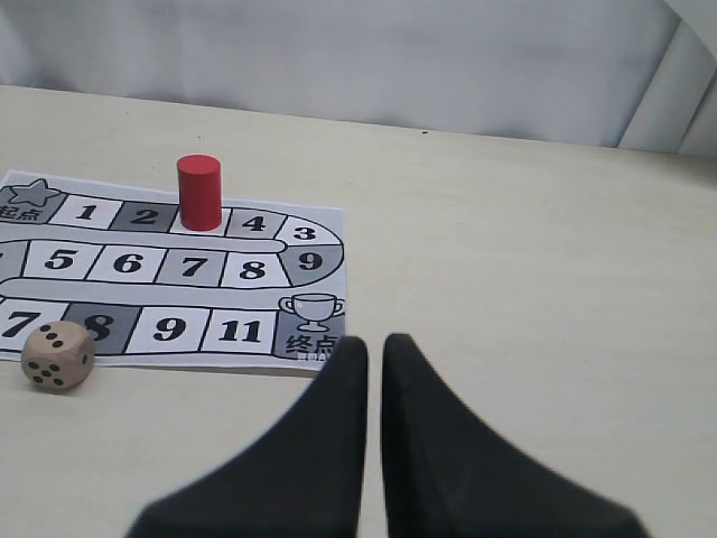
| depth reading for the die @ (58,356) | 31 centimetres |
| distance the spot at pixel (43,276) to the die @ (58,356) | 11 centimetres |
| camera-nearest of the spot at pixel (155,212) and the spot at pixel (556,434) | the spot at pixel (556,434) |
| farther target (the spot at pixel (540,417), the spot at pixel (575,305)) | the spot at pixel (575,305) |
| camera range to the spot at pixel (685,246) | 56 centimetres |
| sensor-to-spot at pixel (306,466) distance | 7 centimetres |
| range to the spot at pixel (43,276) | 40 centimetres |
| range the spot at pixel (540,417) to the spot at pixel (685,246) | 32 centimetres |
